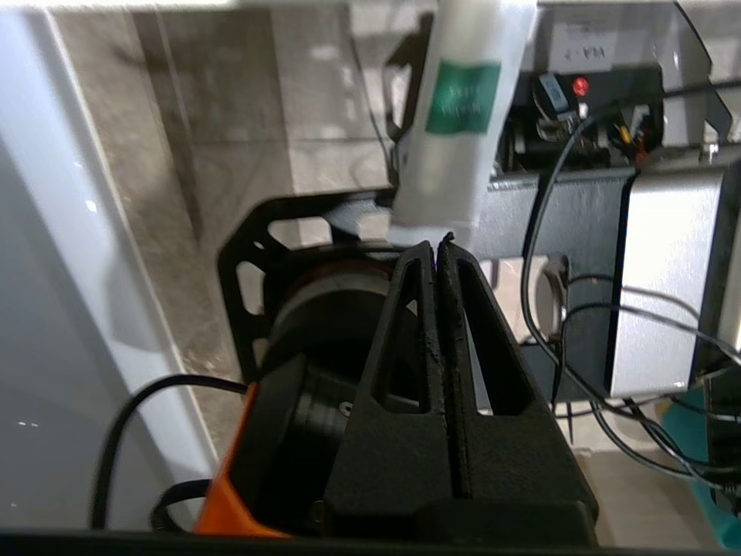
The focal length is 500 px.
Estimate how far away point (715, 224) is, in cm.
27.7
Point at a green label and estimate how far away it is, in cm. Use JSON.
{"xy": [451, 115], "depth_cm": 19.5}
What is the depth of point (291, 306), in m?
0.247
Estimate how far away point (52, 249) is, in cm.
51.3
